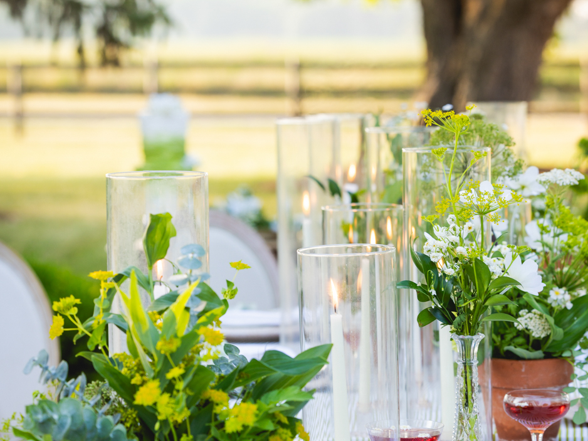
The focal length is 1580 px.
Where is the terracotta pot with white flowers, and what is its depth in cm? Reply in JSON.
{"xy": [561, 313], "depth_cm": 220.9}
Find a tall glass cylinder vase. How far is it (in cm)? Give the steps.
Position in the image: (432, 338)
Opposite edges: (423, 419), (429, 148)
Span in pixels = sqrt((429 - 423)^2 + (419 - 148)^2) = 271 px
True span: about 37.5 cm
Depth = focal length * true span / span in pixels = 1580 * 37.5 / 271 = 218.6 cm
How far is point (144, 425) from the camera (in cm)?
164.8
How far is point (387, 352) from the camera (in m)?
1.831
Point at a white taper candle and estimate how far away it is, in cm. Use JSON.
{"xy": [340, 411], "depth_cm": 180.5}
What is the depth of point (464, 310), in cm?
194.2
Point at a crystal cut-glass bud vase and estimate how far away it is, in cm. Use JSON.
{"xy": [467, 440], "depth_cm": 196.1}
